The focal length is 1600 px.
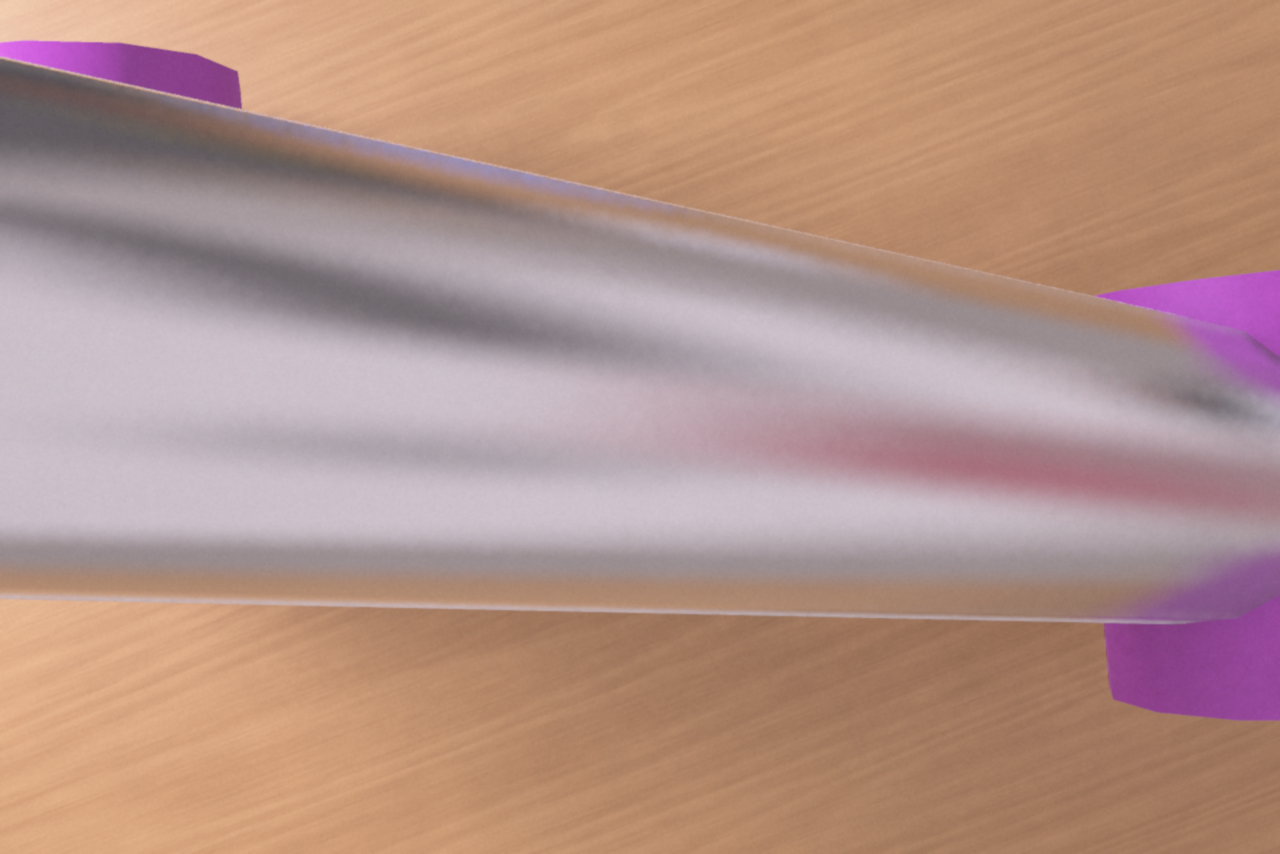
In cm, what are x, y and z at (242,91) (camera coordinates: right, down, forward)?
(-12.0, -10.1, 48.2)

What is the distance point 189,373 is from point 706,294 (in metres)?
0.08

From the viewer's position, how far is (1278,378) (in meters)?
0.33

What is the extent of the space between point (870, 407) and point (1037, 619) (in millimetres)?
96

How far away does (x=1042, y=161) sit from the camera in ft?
1.58

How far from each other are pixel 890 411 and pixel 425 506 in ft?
0.27

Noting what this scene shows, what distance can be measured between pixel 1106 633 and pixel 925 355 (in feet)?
0.52

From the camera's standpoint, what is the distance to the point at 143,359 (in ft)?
0.60

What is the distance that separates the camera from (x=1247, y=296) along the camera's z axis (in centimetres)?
34.6

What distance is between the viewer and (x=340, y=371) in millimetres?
197

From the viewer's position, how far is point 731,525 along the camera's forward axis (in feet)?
0.80

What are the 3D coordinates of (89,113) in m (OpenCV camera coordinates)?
(-0.065, -0.037, 0.190)

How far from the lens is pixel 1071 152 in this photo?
481mm

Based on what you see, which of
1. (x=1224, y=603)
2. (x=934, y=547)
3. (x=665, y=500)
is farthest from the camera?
(x=1224, y=603)

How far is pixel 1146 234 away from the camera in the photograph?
48.1 centimetres

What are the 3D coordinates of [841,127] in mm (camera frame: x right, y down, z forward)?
(61, -90, 481)

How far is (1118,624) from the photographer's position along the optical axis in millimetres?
381

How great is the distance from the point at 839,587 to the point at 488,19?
10.68 inches

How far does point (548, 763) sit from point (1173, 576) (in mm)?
224

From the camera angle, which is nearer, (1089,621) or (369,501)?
(369,501)

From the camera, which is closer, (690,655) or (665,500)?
(665,500)

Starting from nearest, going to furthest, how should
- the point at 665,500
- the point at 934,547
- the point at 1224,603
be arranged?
the point at 665,500 < the point at 934,547 < the point at 1224,603
